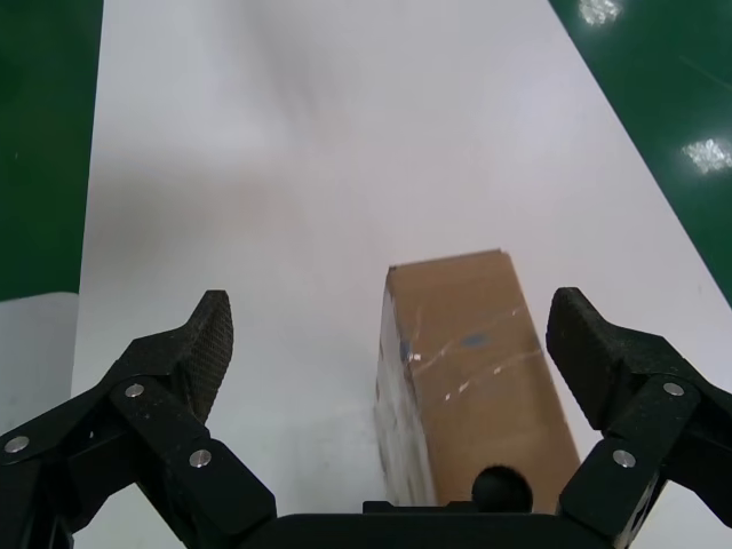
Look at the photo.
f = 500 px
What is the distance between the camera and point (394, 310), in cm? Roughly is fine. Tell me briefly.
I'd estimate 18 centimeters.
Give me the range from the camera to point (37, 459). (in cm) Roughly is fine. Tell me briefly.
Somewhere near 8 centimeters.
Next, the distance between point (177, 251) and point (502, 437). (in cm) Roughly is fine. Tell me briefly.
I'd say 38 centimeters.
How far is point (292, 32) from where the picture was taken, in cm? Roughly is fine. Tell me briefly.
Estimated at 59 centimeters.
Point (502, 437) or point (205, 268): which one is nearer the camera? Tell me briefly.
Point (502, 437), it seems.
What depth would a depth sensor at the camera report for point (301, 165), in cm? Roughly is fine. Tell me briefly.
It's about 50 centimeters away.
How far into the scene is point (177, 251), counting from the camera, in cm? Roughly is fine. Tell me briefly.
Looks like 46 centimeters.
